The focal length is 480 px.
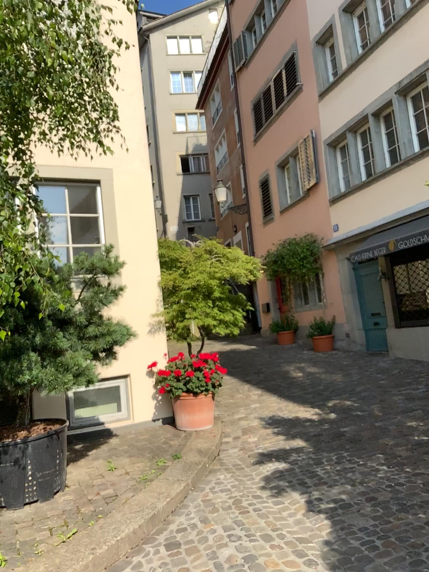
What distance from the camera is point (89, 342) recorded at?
3.71 meters

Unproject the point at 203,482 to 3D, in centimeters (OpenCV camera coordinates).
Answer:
(-10, 160, 386)

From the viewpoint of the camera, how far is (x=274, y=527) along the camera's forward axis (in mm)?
3053

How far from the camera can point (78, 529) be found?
3.03 m

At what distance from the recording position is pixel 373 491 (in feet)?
11.2

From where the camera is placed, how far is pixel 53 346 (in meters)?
3.56

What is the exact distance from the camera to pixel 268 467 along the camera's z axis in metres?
4.13

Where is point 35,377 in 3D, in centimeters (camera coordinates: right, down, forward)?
(-134, 69, 357)

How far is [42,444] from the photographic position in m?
3.56

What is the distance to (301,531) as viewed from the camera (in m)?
2.97

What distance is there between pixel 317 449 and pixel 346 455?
0.33 metres

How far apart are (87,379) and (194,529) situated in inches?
53.8

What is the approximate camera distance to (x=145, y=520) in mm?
3227

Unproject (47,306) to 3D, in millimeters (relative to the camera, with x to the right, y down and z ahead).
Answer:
(-1235, 160, 3520)
